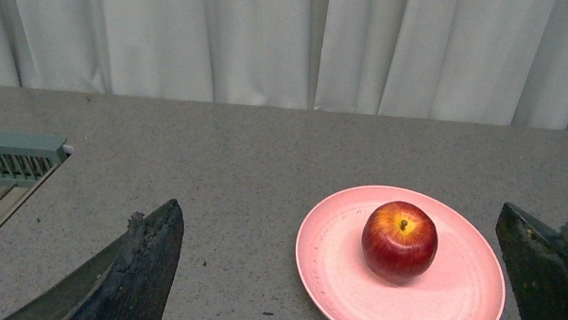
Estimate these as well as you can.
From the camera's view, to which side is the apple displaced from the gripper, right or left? right
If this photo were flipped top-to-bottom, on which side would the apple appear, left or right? right
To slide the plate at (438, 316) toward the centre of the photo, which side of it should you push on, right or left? right
